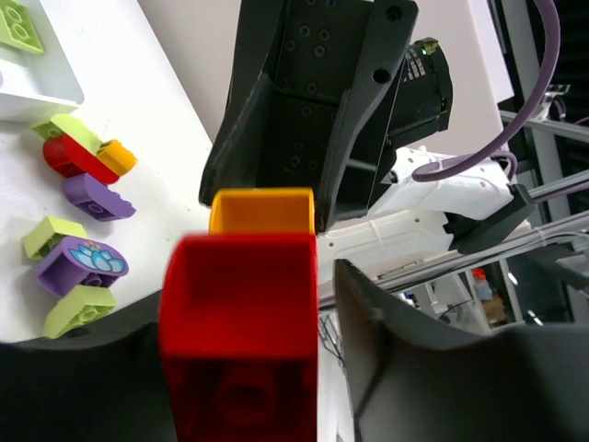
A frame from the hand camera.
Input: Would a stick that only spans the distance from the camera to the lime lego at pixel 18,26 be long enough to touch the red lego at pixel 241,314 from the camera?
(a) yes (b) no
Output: a
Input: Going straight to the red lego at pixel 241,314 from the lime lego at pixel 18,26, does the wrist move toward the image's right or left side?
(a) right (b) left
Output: a
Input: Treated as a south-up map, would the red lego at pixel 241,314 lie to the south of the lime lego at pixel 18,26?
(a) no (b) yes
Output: a
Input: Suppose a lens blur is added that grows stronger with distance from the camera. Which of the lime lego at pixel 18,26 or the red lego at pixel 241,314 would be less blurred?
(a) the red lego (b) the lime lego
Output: a
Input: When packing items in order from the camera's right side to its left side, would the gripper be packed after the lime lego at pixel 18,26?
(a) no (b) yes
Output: a
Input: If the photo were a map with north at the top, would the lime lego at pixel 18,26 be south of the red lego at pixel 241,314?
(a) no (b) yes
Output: a
